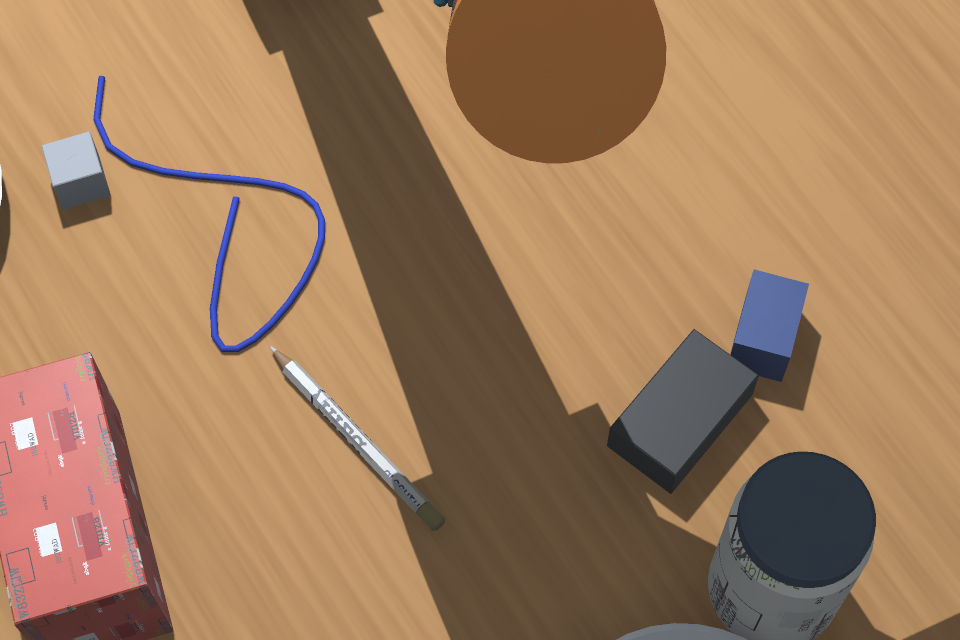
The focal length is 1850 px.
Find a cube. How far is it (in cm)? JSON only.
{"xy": [75, 170], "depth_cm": 97.7}
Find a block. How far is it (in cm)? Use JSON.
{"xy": [769, 324], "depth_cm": 93.3}
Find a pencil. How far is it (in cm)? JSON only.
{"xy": [360, 442], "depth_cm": 93.2}
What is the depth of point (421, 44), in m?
1.041
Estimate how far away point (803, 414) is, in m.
0.946
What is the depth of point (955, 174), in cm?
100.5
